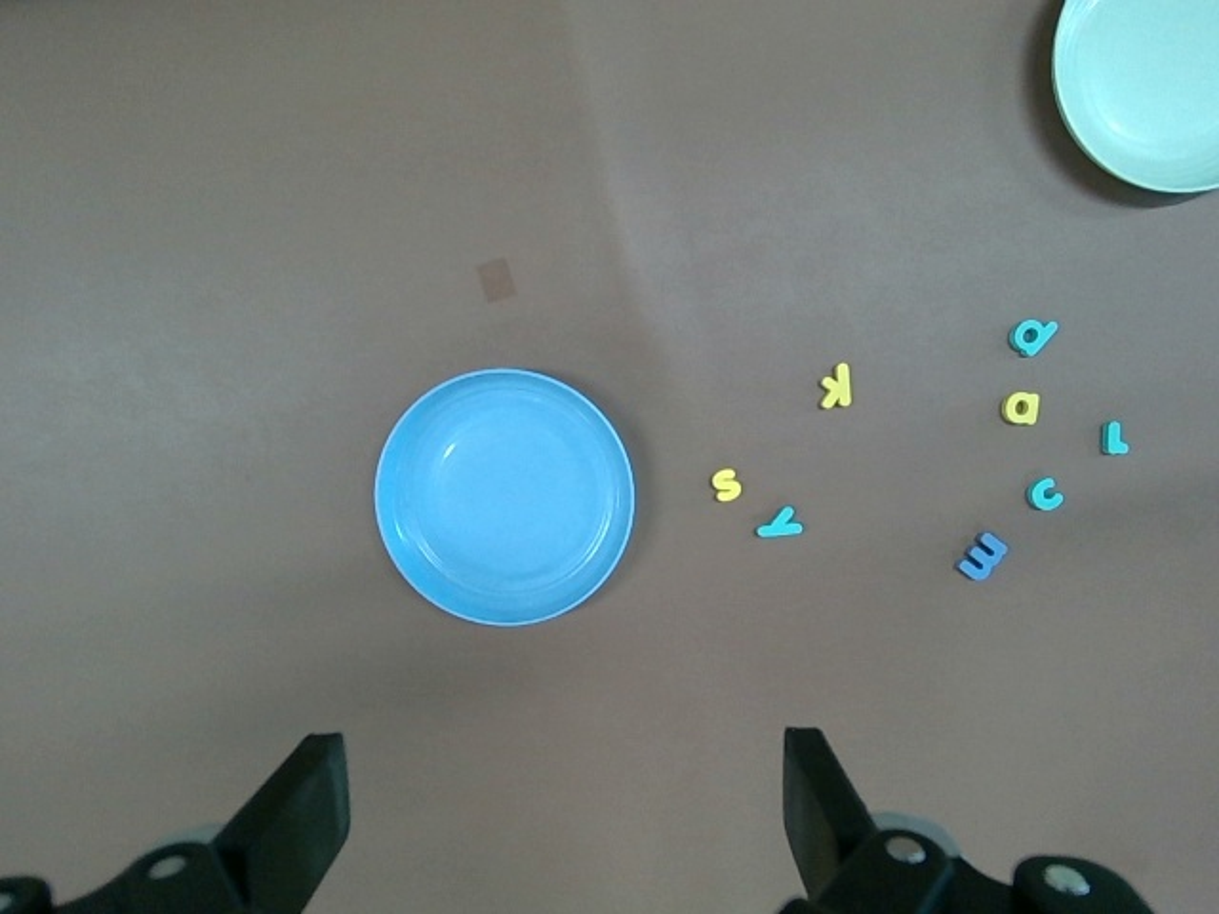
(1) Tell me if the blue plate at (505,484) would slide into a 10cm opening without touching the sides. (yes/no)
Solution: no
(2) Looking at this photo, what's the depth of the blue plate at (505,484)? [centimeters] Roughly is fine.
Solution: 58
